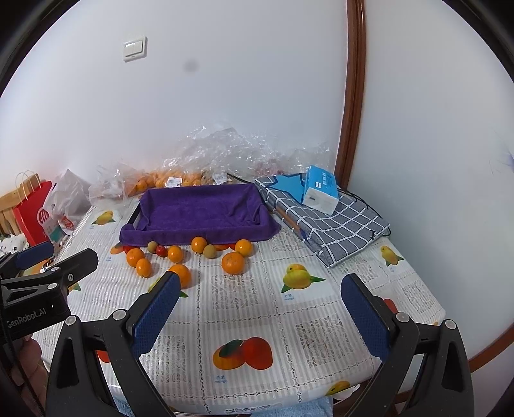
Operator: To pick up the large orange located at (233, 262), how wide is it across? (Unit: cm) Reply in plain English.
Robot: For the large orange located at (233, 262), the width is 4.1 cm.
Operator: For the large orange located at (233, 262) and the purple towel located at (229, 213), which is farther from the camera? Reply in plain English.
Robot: Between the large orange located at (233, 262) and the purple towel located at (229, 213), the object deeper in the scene is the purple towel.
